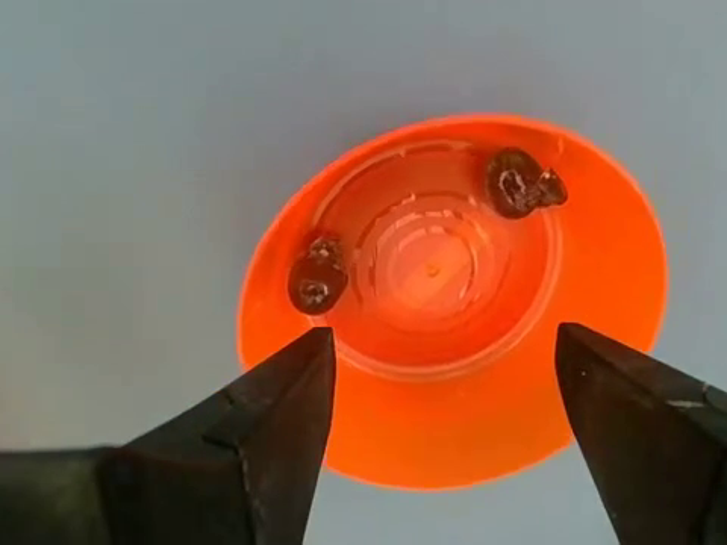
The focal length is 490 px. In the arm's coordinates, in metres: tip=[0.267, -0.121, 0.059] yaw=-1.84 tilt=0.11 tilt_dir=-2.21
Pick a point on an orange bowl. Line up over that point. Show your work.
Orange bowl: at (455, 288)
Going straight down, the gripper lands at: (410, 253)
Offset right in the picture ~ 0.017 m
Offset up in the picture ~ -0.015 m
Picture right, in the arm's axes = (cos(yaw), sin(yaw)) = (cos(-1.84), sin(-1.84)) = (-0.266, -0.964)
Picture up, in the arm's axes = (-sin(yaw), cos(yaw)) = (0.964, -0.266)
Move = offset right * picture right + offset up * picture up = 0.017 * (-0.266, -0.964) + (-0.015) * (0.964, -0.266) = (-0.019, -0.012) m
Goal = tip + move = (0.267, -0.121) + (-0.019, -0.012) = (0.248, -0.133) m
Distance to move = sqrt((-0.019)**2 + (-0.012)**2) = 0.022 m
Lined up to begin with (within 0.02 m)? 0.022 >= 0.02, so no
